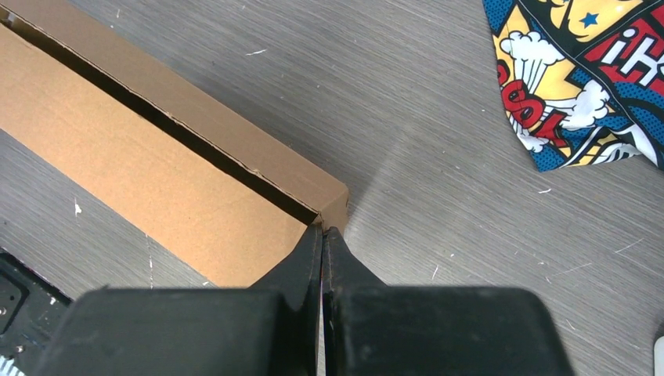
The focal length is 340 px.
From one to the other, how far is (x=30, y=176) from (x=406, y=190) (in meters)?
0.47

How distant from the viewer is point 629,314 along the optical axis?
32.7 centimetres

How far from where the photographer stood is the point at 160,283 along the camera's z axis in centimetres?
40.0

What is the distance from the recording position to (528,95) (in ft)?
1.12

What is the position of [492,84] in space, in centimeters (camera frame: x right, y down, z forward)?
(17.0, -11.2, 34.7)

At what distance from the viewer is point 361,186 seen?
0.37 meters

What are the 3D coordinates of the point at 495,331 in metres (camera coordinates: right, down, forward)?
(0.016, 0.013, 0.031)

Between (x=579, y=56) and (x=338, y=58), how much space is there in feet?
0.78

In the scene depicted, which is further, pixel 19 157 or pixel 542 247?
pixel 19 157

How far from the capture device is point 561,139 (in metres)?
0.33

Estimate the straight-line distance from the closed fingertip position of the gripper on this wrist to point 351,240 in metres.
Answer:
0.22

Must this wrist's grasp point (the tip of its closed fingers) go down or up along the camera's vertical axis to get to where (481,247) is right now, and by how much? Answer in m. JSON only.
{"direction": "down", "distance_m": 0.039}

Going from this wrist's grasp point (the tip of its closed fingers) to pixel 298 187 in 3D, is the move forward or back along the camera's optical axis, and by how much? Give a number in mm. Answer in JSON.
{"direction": "forward", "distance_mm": 30}

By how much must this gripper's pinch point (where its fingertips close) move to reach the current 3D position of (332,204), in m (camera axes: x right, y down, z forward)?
(0.005, -0.011, 0.033)

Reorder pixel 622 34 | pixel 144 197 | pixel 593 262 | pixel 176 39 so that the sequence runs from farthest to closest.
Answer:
pixel 176 39
pixel 593 262
pixel 622 34
pixel 144 197

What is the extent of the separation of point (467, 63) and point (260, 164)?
0.28 metres

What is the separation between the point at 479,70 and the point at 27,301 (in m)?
0.60

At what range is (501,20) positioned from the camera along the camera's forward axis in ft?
1.12

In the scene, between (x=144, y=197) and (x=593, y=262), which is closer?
(x=144, y=197)

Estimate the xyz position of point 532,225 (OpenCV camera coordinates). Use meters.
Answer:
(0.207, 0.034, 0.341)

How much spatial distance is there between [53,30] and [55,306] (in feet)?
1.21

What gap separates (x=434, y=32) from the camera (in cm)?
35.6

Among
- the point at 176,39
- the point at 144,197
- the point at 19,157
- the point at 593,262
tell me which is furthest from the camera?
the point at 19,157

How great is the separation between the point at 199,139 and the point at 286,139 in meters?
0.18

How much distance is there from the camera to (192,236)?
0.20 meters

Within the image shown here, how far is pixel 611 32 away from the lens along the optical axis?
30.8cm

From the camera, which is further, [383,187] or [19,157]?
[19,157]
